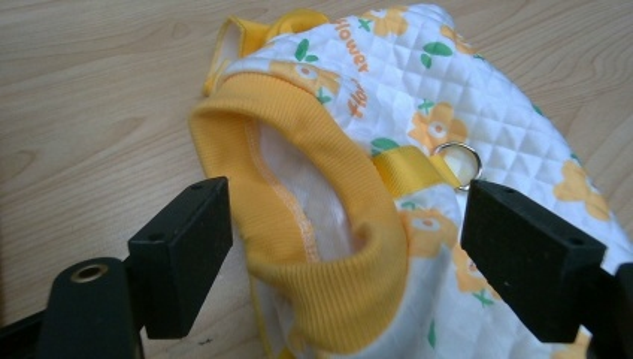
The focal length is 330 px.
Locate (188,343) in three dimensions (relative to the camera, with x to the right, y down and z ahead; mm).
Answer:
(-50, 63, 125)

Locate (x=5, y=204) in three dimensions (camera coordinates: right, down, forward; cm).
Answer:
(-13.8, 1.1, 14.2)

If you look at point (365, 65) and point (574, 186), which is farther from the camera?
point (365, 65)

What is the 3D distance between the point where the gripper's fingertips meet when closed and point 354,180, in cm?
0.9

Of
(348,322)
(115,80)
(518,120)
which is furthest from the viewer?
(115,80)

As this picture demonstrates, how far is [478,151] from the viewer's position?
154mm

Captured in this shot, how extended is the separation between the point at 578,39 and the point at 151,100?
0.29m

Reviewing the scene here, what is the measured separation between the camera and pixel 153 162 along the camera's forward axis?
158 mm

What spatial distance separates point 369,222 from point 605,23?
0.901ft

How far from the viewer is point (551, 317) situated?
0.213 ft

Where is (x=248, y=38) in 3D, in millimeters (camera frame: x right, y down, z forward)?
(-37, -78, 177)

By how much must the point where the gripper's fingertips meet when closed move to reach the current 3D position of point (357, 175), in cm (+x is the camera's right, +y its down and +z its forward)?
(0.5, -0.9, 0.5)

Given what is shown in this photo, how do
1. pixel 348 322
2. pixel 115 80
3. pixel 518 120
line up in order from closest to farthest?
pixel 348 322 → pixel 518 120 → pixel 115 80

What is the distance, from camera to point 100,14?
0.20 meters

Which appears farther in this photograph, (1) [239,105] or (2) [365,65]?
(2) [365,65]

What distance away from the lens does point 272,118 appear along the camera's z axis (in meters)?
0.12

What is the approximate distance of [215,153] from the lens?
0.13 meters

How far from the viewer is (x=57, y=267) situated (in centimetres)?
13.3

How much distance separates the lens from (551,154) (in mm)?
141

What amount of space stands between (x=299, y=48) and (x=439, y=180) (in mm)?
87

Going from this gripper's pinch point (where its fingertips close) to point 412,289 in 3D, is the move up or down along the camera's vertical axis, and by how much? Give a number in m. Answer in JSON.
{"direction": "down", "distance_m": 0.029}

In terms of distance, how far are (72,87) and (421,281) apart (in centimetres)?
19.8

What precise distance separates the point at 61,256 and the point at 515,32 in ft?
0.98

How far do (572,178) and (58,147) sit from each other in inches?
9.27

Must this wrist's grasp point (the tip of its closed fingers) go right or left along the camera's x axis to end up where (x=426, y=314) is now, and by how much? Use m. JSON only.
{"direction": "right", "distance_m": 0.028}

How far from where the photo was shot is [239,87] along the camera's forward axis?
12.7 cm

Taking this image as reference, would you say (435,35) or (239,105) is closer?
(239,105)
